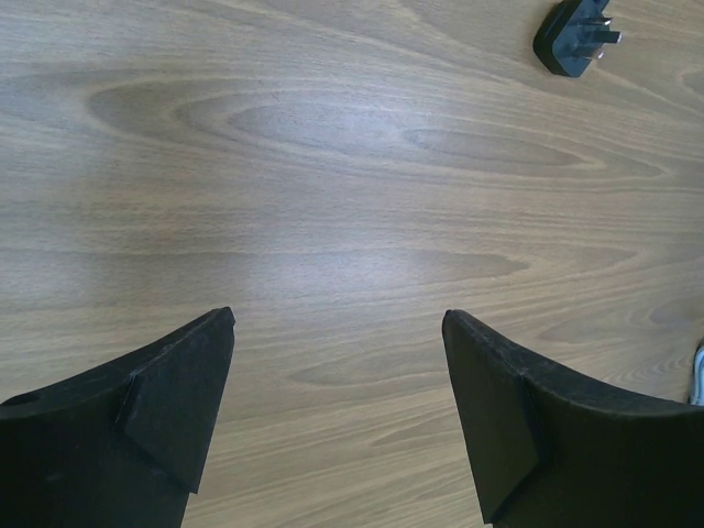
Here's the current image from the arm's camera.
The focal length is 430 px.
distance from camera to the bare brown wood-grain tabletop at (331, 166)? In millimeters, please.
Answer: 230 mm
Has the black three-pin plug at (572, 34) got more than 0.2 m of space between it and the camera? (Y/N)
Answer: Y
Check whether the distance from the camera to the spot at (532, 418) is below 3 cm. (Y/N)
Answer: N
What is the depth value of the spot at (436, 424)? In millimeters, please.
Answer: 337 mm
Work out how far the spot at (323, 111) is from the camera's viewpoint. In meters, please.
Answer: 0.22 m
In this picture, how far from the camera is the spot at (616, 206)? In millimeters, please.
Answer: 348 mm
